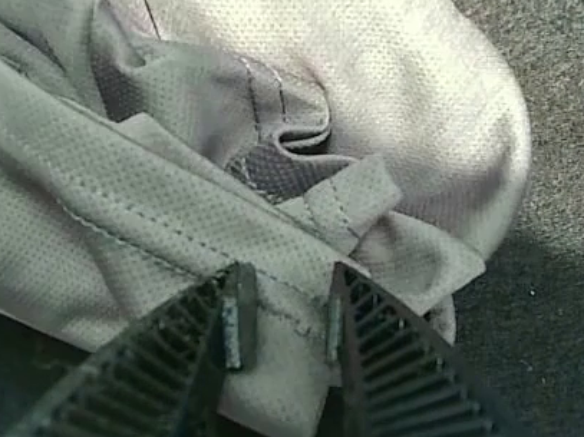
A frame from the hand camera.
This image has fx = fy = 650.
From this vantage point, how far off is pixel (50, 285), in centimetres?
15.5
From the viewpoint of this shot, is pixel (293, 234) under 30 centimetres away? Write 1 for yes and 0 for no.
1
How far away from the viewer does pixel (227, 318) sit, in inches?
5.0
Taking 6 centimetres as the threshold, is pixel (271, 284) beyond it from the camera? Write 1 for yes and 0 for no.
1
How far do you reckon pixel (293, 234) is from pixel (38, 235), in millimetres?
61
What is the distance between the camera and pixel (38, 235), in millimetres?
154
